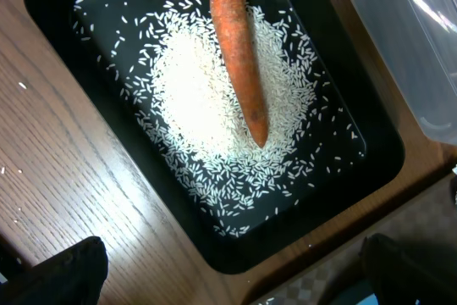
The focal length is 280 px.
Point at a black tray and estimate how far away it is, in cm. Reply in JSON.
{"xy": [232, 254], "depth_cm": 25.2}
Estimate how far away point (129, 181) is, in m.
0.251
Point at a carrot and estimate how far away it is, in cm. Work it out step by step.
Location: (239, 50)
Opposite edges: (229, 75), (258, 69)
Span in pixels = √((258 - 229)² + (75 - 69)²) = 30 px
Actual span ≈ 2.5 cm
Distance from the camera = focal length · actual span / span in pixels = 280 · 2.5 / 30 = 23.3 cm
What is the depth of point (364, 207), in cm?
27.1
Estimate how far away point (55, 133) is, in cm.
23.9
